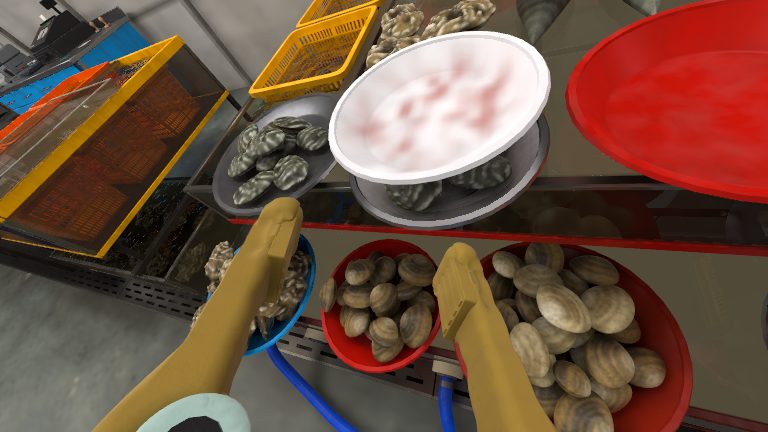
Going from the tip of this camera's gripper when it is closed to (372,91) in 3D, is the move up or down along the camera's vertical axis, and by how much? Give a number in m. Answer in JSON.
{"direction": "up", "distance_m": 0.227}

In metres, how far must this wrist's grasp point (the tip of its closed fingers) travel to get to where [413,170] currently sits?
0.23

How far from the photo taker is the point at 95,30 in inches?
101.92

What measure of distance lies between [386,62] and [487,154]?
286 millimetres

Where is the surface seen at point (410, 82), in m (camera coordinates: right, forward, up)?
(0.045, 0.472, 0.228)

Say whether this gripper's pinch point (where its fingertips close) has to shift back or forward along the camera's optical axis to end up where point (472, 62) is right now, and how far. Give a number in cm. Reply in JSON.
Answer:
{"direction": "forward", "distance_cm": 29.2}

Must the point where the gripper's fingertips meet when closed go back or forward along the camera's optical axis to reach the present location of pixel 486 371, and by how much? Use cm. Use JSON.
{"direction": "back", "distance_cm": 5.2}

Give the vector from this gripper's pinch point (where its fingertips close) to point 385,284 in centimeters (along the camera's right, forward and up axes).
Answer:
(0.9, 53.5, -15.0)

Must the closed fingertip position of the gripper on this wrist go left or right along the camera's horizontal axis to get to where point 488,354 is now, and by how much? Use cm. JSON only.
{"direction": "right", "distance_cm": 3.8}

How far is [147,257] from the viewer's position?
4.449 ft

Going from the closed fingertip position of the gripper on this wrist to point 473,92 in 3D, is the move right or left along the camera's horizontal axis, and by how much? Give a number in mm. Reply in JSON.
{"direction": "right", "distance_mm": 137}

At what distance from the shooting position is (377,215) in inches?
16.35

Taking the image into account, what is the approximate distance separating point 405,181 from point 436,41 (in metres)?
0.29

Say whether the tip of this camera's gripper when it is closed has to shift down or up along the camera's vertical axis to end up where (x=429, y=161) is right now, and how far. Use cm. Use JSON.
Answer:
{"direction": "up", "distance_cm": 8.8}

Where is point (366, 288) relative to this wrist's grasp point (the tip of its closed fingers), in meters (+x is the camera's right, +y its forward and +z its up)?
(-0.038, 0.557, -0.166)

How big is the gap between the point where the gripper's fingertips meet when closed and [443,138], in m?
0.28

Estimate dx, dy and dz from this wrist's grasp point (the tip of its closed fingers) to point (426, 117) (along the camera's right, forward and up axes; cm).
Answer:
(6.9, 27.8, 16.3)

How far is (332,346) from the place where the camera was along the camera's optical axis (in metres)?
0.69

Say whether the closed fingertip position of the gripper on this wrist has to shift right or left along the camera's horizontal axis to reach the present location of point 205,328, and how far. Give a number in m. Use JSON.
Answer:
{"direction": "left", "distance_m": 0.036}

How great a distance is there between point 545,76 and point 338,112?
285mm
